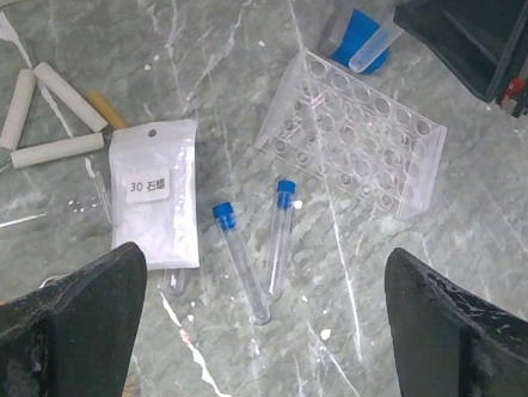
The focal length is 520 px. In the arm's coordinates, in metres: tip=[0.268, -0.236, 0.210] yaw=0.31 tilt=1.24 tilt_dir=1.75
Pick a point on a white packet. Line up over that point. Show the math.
White packet: pixel (151, 147)
Spot straight below the gripper: (160, 317)
Offset right in the image ≈ -0.019 m
Offset up in the image ≈ 0.103 m
Image right, in the arm's axes = (cos(yaw), sin(yaw)) = (cos(0.31), sin(0.31)) = (0.952, 0.305)
Image up, in the arm's axes = (-sin(yaw), cos(yaw)) = (-0.305, 0.952)
Move = offset right · image right + offset up · image up = -0.019 · (0.952, 0.305) + 0.103 · (-0.305, 0.952) = (-0.050, 0.092) m
Target = tip + move = (0.268, -0.236) + (-0.050, 0.092) = (0.218, -0.144) m
Length of the move = √((-0.050)² + 0.092²) = 0.105 m
Lined up before the move (within 0.02 m)? 0.105 ≥ 0.02, so no
